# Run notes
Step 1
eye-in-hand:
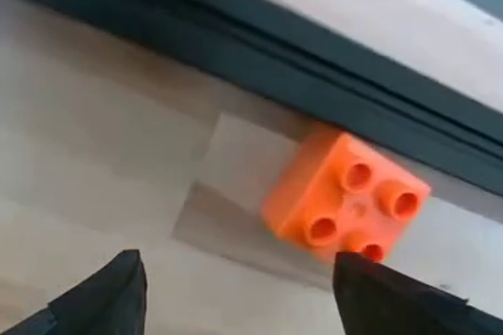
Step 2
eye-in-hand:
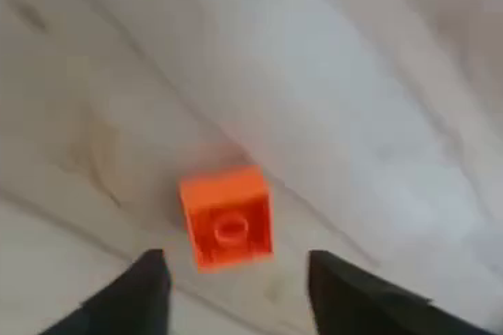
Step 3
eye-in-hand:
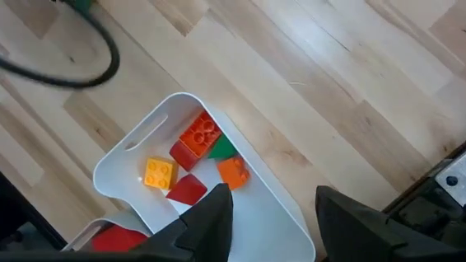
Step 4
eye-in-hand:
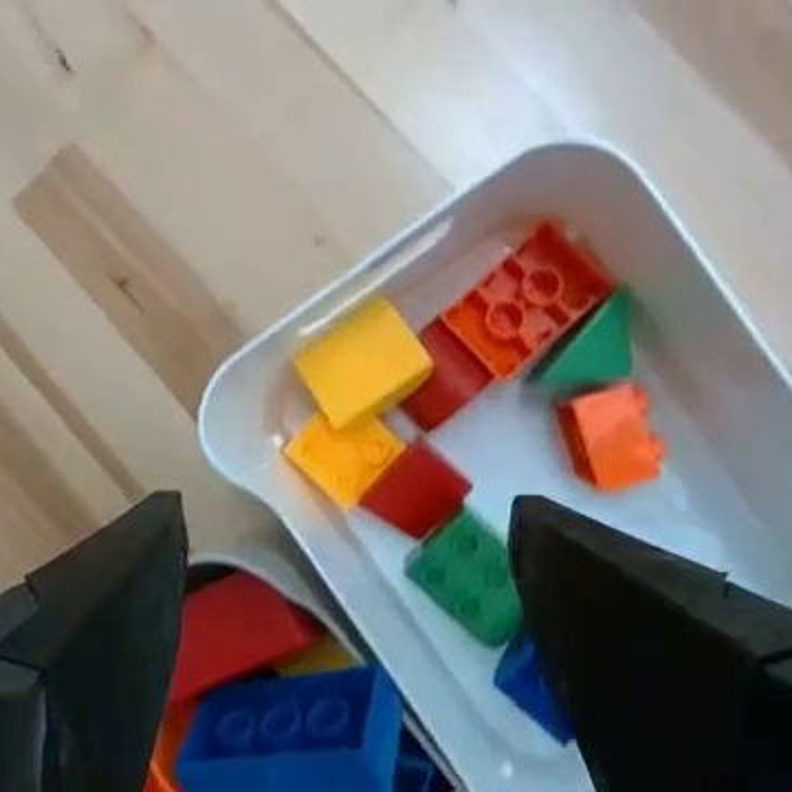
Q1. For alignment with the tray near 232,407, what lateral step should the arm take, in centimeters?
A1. Estimate: 2.9 centimeters left.

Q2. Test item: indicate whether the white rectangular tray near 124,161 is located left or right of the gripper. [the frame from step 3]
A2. Should be left.

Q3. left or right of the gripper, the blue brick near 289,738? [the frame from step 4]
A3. The answer is left.

